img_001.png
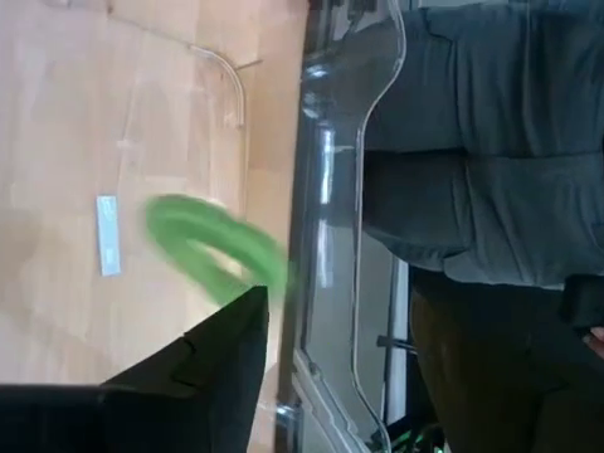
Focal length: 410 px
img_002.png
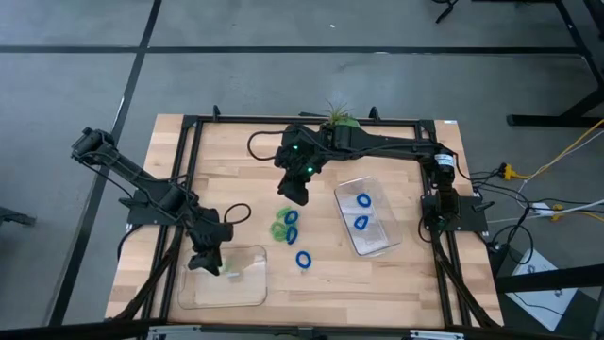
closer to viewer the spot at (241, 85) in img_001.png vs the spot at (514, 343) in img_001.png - the spot at (514, 343) in img_001.png
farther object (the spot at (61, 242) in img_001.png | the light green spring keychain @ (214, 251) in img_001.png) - the light green spring keychain @ (214, 251) in img_001.png
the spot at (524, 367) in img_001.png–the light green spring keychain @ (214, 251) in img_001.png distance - 21 centimetres
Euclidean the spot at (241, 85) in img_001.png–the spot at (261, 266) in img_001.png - 12 centimetres
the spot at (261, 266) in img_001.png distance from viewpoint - 28 centimetres
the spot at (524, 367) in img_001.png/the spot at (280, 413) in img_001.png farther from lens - the spot at (280, 413) in img_001.png
